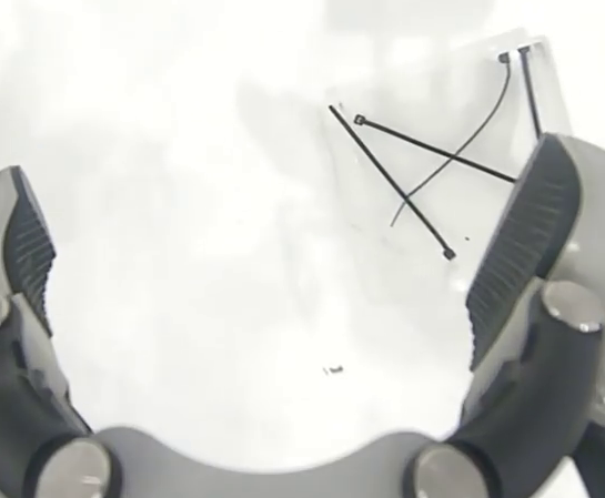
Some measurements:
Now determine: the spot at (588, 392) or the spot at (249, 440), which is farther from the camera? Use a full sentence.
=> From the camera's viewpoint, the farther of the spot at (588, 392) and the spot at (249, 440) is the spot at (249, 440).
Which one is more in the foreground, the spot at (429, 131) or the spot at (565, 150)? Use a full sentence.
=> Of the spot at (429, 131) and the spot at (565, 150), the shallower in depth is the spot at (565, 150).
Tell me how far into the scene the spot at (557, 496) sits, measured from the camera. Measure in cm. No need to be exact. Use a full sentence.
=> The photo places the spot at (557, 496) at a depth of 29 centimetres.
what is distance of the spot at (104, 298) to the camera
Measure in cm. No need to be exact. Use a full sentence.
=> From the viewpoint of this photo, the spot at (104, 298) is 34 centimetres away.
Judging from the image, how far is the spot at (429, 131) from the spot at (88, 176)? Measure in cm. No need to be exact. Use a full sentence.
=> Measured point to point, the spot at (429, 131) and the spot at (88, 176) are 20 centimetres apart.
